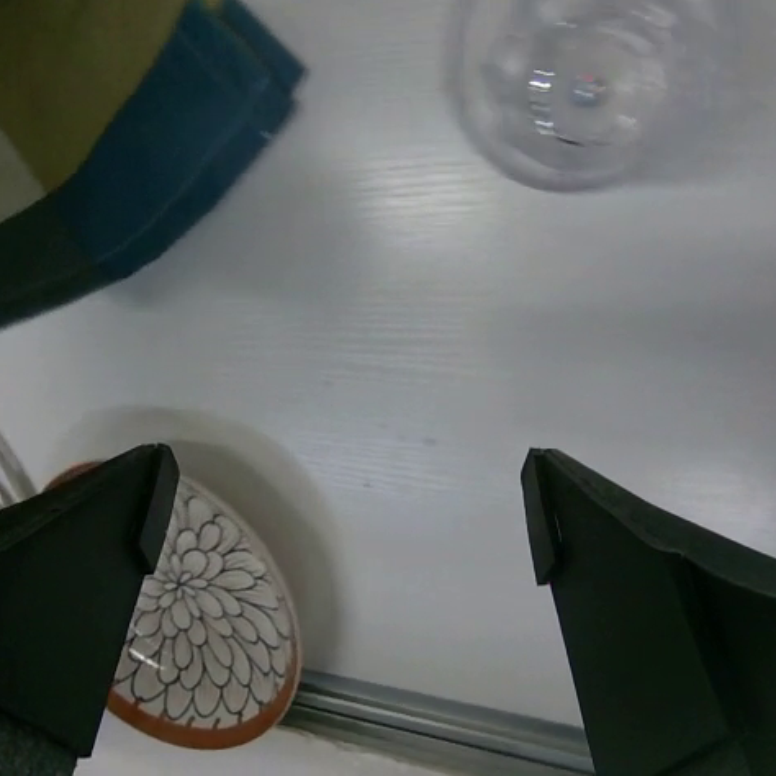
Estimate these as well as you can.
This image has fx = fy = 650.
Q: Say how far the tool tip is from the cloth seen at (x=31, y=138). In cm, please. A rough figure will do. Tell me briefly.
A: Roughly 33 centimetres.
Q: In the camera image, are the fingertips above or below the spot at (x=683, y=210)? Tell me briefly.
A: The fingertips appear below the spot at (x=683, y=210) in the camera image.
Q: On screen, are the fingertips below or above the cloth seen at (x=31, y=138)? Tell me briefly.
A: In the picture, the fingertips are below the cloth seen at (x=31, y=138).
